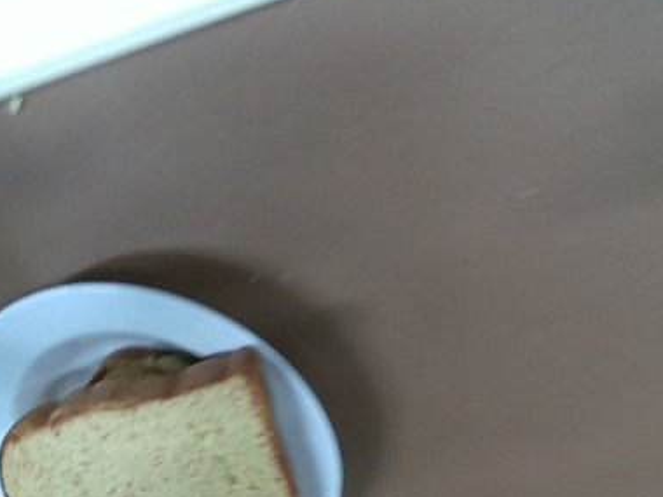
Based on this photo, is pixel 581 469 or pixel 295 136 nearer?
pixel 295 136

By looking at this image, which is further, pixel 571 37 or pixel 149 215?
pixel 149 215

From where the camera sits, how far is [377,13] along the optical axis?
27.5 centimetres

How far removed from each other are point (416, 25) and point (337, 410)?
19.4cm

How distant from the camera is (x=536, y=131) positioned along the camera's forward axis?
11.21 inches

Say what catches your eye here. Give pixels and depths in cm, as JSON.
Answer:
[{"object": "cream tray", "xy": [7, 16], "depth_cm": 29.5}]

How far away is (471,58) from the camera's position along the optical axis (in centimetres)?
27.7

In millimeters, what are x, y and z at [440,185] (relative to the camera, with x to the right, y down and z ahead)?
(47, -27, 300)

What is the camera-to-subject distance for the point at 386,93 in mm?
287

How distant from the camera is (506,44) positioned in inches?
10.74

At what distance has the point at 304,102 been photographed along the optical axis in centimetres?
29.3

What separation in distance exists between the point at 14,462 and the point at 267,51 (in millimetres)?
218

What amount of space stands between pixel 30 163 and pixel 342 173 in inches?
5.93

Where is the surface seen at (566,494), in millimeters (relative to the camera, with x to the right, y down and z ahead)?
(127, 133, 357)

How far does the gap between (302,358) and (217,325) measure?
0.060 meters

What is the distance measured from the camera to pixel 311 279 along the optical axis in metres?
0.327

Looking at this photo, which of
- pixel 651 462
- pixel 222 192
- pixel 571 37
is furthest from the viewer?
pixel 651 462

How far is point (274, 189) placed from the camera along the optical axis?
0.311m
